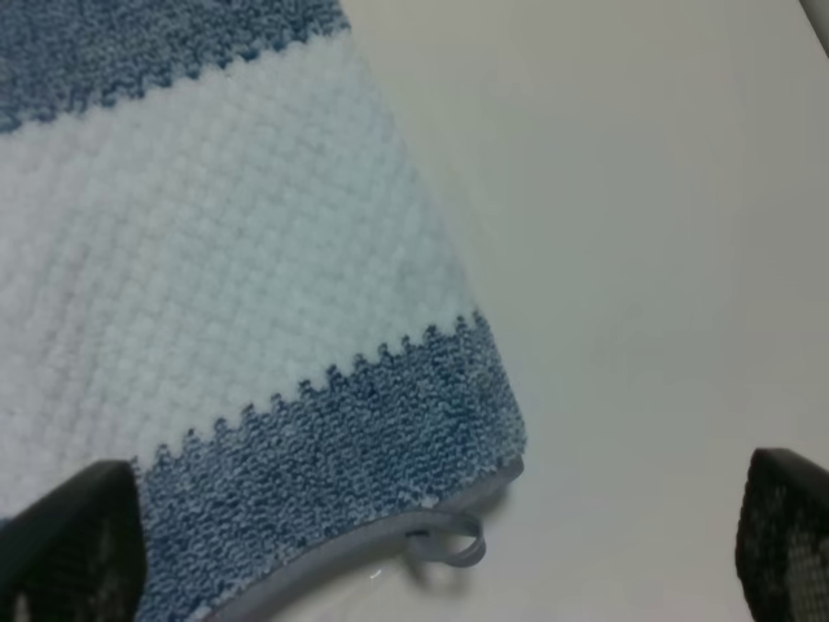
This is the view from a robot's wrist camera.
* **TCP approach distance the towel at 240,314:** 10.6 centimetres
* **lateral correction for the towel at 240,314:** Left
